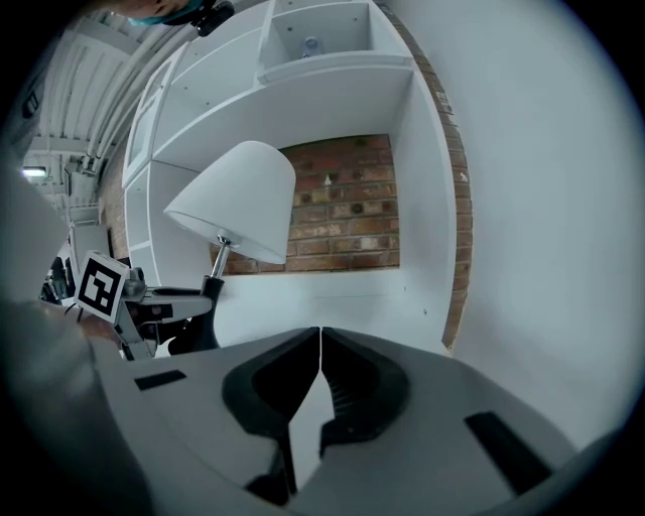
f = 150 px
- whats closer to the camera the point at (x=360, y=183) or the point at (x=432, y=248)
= point at (x=432, y=248)
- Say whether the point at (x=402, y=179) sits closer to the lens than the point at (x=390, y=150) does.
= yes
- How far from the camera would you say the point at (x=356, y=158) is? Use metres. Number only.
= 0.454
